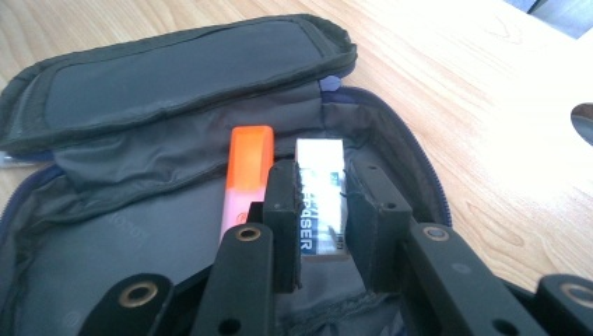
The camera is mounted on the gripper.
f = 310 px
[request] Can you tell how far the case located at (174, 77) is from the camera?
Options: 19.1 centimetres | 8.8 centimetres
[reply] 19.1 centimetres
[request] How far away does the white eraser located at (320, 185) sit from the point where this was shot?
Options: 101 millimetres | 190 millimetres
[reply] 101 millimetres
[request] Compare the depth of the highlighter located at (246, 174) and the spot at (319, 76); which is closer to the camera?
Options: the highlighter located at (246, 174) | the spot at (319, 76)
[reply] the highlighter located at (246, 174)
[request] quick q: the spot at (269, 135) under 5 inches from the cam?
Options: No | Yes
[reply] No
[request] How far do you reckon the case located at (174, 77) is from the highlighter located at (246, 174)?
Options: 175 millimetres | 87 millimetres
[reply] 87 millimetres
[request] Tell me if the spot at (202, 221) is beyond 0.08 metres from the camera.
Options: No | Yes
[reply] Yes
